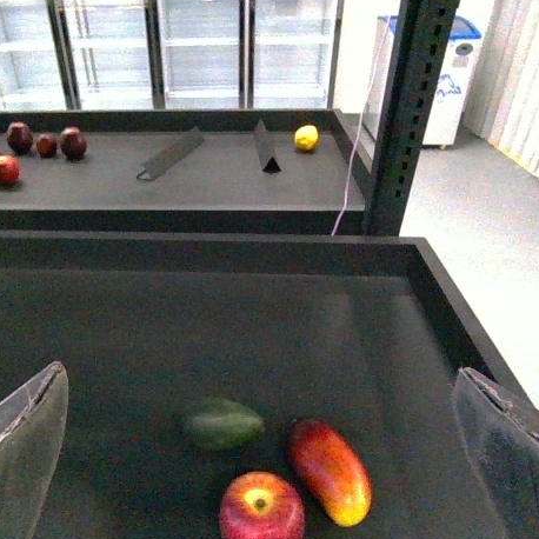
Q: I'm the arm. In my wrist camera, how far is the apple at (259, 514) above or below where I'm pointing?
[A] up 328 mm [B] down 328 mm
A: B
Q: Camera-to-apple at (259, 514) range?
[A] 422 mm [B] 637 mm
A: A
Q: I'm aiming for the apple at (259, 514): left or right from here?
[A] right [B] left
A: A
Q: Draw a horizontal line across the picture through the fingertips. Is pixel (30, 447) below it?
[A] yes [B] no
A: A
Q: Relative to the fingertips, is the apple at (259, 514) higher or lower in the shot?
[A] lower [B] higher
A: A
